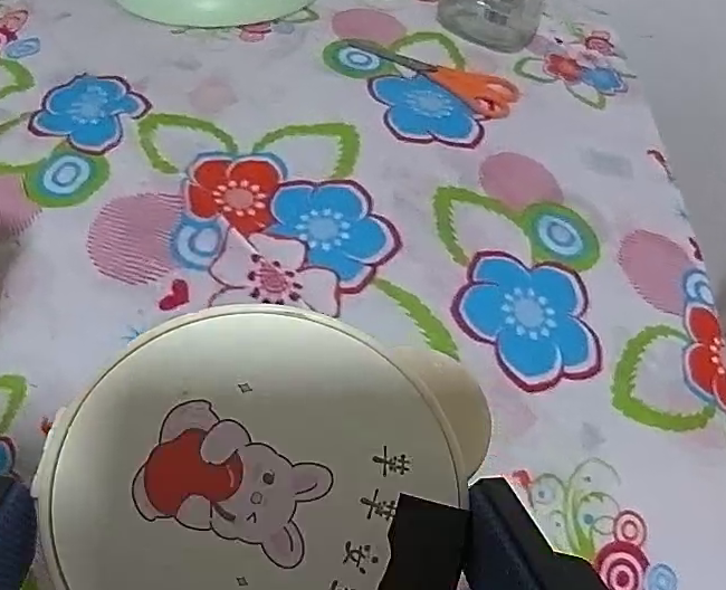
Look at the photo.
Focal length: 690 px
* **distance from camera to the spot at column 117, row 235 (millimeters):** 330
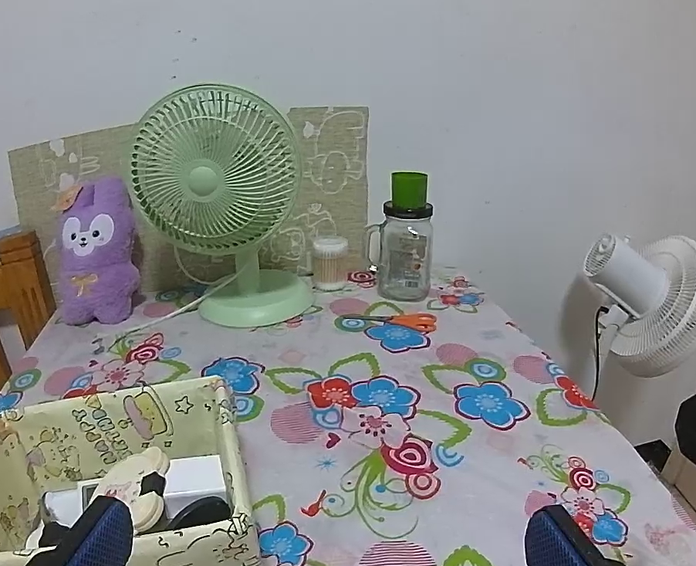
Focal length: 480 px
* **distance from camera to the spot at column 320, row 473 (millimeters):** 377
